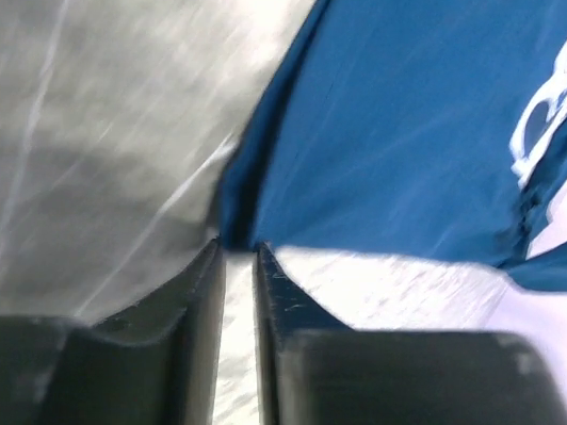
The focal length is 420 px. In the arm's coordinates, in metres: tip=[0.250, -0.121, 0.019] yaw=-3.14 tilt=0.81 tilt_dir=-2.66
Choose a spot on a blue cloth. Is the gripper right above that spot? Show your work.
Blue cloth: pixel (423, 123)
Spot straight below the gripper: (224, 239)
Offset right in the image ≈ 0.132 m
Offset up in the image ≈ 0.014 m
Image right, in the arm's axes = (cos(yaw), sin(yaw)) = (cos(-3.14), sin(-3.14)) = (-1.000, -0.002)
Image up, in the arm's axes = (-sin(yaw), cos(yaw)) = (0.002, -1.000)
Move = offset right · image right + offset up · image up = 0.132 · (-1.000, -0.002) + 0.014 · (0.002, -1.000) = (-0.132, -0.014) m
New position = tip + move = (0.250, -0.121) + (-0.132, -0.014) = (0.118, -0.135) m
Distance to move = √((-0.132)² + (-0.014)²) = 0.133 m
Lined up (within 0.02 m)? 0.133 ≥ 0.02, so no
